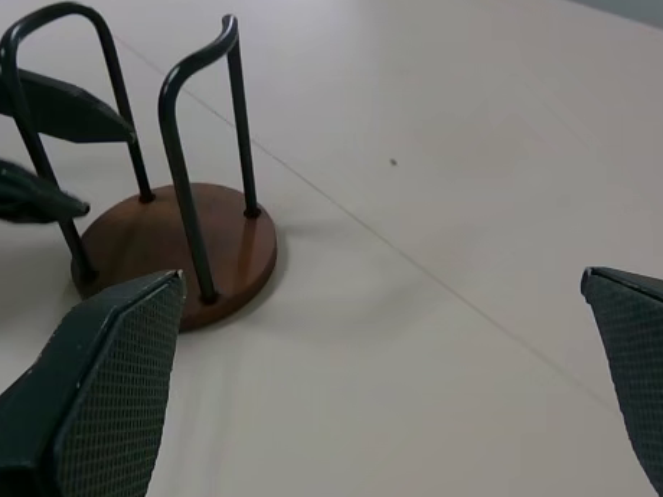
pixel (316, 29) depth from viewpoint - 52.5 cm
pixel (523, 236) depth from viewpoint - 31.4 cm
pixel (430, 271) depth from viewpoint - 29.6 cm
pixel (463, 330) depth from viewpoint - 26.8 cm
